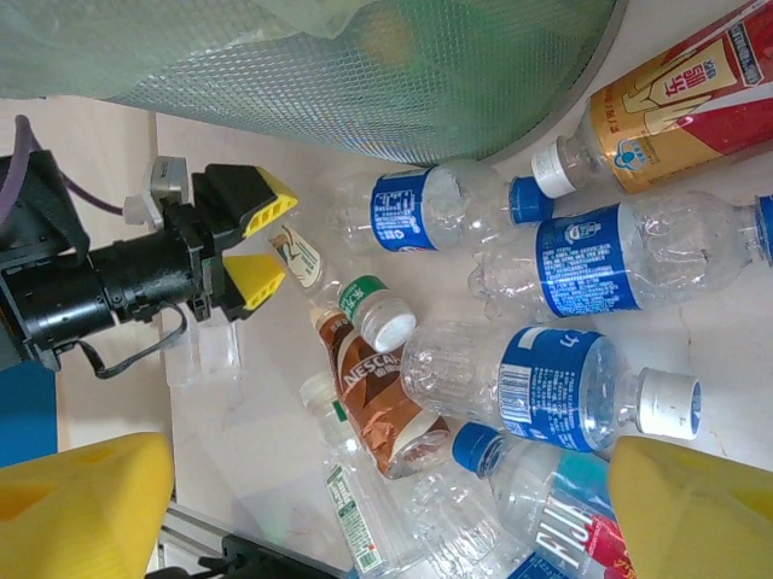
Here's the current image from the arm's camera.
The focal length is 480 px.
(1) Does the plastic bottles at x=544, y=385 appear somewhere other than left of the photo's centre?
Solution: Yes.
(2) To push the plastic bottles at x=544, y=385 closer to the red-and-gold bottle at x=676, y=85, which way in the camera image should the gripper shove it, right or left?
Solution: Right.
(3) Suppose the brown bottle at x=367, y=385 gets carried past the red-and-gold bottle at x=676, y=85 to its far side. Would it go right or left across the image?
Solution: Right.
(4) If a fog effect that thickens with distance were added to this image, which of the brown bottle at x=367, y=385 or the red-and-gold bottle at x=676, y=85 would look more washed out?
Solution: The brown bottle.
